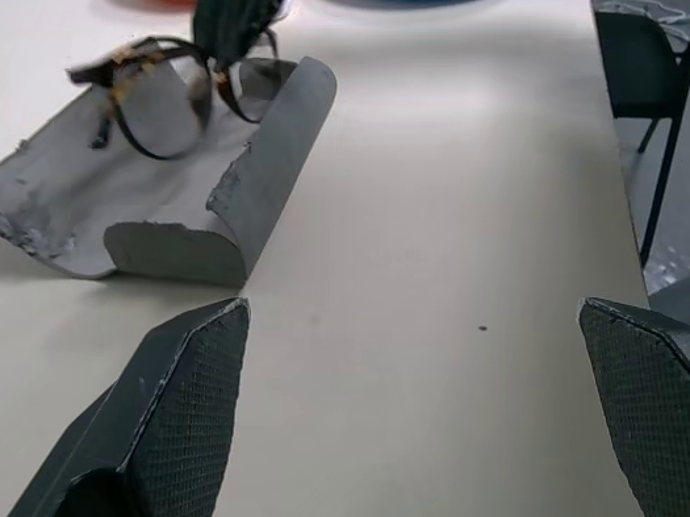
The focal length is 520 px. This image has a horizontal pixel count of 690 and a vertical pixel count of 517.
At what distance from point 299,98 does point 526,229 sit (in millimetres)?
130

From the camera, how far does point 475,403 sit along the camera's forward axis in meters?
0.162

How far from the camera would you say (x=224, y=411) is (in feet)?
0.285

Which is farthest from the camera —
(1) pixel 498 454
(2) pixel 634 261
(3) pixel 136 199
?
(3) pixel 136 199

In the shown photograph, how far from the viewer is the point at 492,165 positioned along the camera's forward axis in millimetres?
254

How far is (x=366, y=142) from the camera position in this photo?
0.279 meters

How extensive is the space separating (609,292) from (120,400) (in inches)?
7.00

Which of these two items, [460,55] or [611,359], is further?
[460,55]

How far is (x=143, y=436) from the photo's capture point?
61 mm

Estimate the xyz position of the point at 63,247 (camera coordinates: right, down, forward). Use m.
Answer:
(-0.122, -0.005, 0.229)

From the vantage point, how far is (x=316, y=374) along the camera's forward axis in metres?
0.177

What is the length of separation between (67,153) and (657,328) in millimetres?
249

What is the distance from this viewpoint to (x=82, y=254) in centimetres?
23.1

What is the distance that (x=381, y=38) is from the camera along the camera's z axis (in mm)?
379

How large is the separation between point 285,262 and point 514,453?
116 millimetres

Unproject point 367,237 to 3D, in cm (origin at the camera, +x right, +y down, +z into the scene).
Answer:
(1.0, -0.9, 22.5)

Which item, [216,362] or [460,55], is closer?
[216,362]

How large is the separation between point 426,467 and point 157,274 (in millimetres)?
130

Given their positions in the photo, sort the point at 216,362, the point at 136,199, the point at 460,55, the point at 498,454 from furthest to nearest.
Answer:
1. the point at 460,55
2. the point at 136,199
3. the point at 498,454
4. the point at 216,362

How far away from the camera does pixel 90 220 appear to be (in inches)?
9.59

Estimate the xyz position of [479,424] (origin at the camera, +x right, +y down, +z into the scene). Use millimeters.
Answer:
(41, 51, 157)

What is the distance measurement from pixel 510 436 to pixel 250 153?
0.140 m

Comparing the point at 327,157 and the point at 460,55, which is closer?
the point at 327,157
